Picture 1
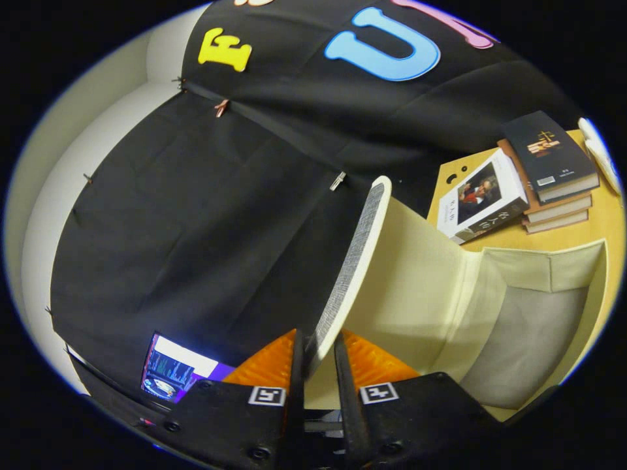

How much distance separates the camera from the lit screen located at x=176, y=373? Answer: About 0.530 m.
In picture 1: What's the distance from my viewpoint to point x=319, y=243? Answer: About 0.870 m.
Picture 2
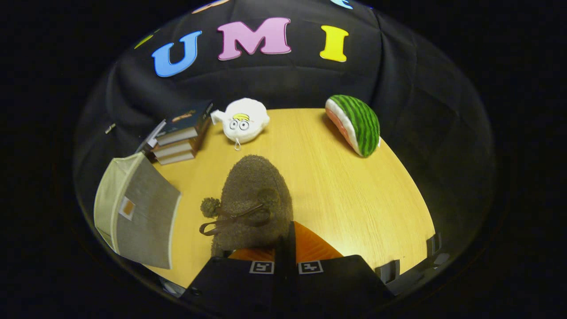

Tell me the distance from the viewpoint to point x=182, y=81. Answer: About 0.488 m.
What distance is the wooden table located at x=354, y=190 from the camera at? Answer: About 0.320 m.
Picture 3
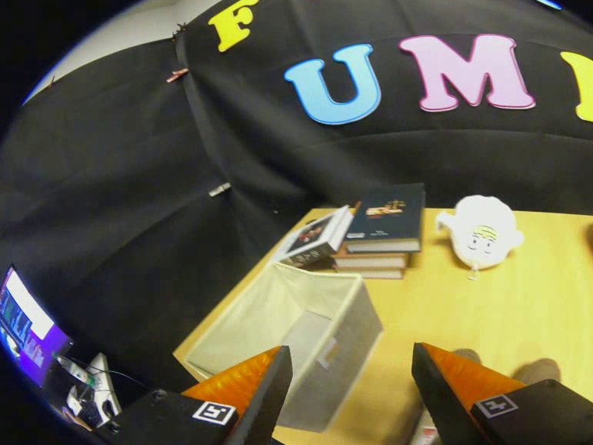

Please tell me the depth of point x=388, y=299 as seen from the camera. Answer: About 0.472 m.
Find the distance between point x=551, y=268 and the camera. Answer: About 0.309 m.
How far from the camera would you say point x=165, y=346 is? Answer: About 0.851 m.
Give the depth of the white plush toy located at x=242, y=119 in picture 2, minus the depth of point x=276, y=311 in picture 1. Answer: -0.385 m.
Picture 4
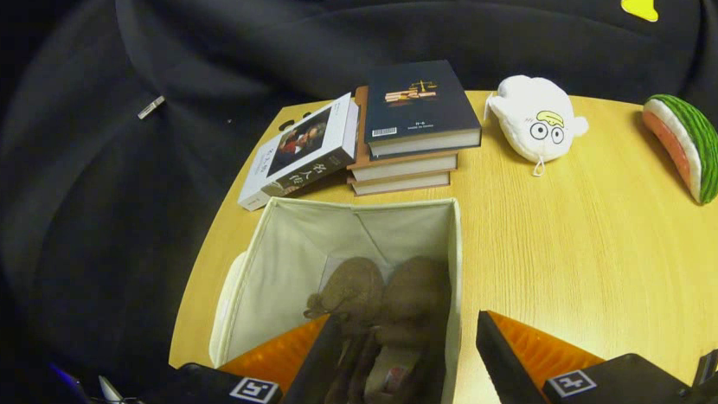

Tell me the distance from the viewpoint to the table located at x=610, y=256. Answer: About 0.283 m.
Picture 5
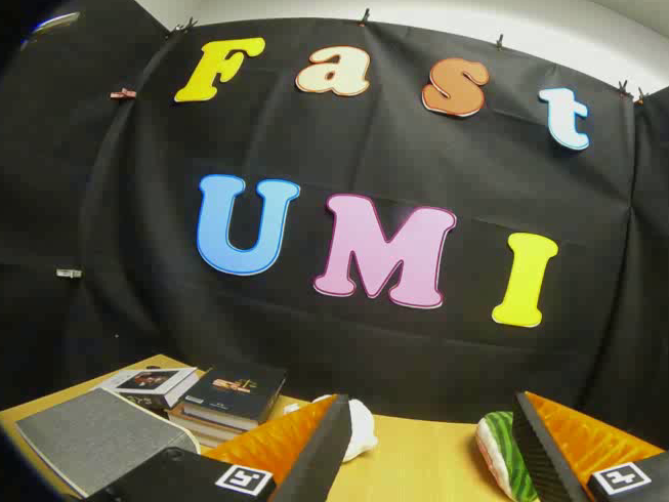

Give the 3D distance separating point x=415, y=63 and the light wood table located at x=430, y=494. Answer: About 1.313 m.
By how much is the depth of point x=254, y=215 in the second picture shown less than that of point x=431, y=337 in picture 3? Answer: 0.230 m.
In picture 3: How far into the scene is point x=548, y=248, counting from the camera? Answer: About 0.356 m.
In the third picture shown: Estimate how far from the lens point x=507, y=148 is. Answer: About 0.529 m.
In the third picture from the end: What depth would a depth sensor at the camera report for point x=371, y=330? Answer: About 0.364 m.
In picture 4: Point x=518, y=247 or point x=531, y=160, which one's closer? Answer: Point x=518, y=247.
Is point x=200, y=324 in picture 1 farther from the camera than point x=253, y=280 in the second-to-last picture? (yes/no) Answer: Yes.
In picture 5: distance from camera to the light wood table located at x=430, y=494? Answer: About 0.433 m.
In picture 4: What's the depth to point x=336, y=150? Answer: About 0.403 m.
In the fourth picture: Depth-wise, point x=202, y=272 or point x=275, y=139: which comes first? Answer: Point x=202, y=272.
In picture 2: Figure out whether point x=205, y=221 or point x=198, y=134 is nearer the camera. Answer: Point x=205, y=221.
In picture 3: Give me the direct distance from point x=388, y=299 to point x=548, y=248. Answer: About 0.413 m.
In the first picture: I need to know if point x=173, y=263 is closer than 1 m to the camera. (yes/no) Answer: Yes.
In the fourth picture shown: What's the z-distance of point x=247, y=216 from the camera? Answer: About 0.541 m.
